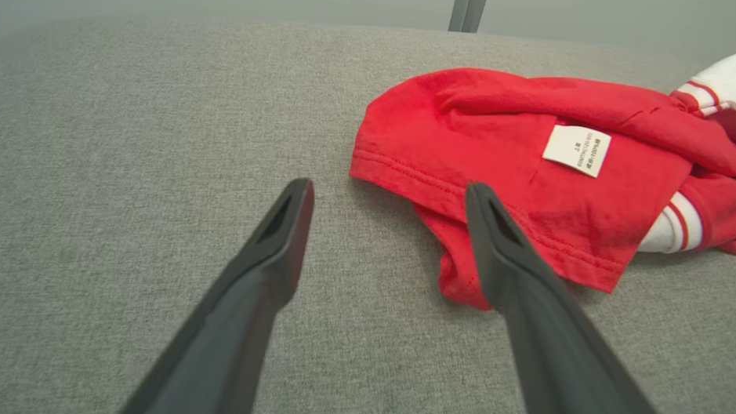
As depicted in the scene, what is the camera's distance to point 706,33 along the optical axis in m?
0.773

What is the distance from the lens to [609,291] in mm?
183

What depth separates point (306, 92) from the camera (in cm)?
28.1

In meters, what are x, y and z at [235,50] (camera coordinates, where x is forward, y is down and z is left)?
(0.316, -0.133, 0.113)

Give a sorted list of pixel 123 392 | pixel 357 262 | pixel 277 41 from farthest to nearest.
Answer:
pixel 277 41, pixel 357 262, pixel 123 392

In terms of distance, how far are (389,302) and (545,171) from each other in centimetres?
10.3

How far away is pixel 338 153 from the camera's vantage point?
24.0 cm

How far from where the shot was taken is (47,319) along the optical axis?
0.163m

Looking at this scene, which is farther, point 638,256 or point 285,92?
point 285,92

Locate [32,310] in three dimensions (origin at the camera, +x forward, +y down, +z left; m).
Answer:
(0.165, 0.044, 0.144)

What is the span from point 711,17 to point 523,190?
3.128ft

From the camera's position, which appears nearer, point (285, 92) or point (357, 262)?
point (357, 262)

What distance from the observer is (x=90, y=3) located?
53.4cm

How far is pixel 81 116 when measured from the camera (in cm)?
24.2

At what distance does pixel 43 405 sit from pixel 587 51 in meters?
0.518

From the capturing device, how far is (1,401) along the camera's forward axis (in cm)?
14.4

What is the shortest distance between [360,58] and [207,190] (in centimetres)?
18.8

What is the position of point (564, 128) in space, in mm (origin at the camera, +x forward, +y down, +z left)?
(204, -43, -109)

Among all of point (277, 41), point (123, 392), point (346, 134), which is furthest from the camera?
point (277, 41)

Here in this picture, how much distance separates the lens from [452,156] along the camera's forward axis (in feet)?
0.650

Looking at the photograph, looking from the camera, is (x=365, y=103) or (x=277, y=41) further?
(x=277, y=41)

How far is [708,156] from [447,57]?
21.8cm

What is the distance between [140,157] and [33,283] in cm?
8.3
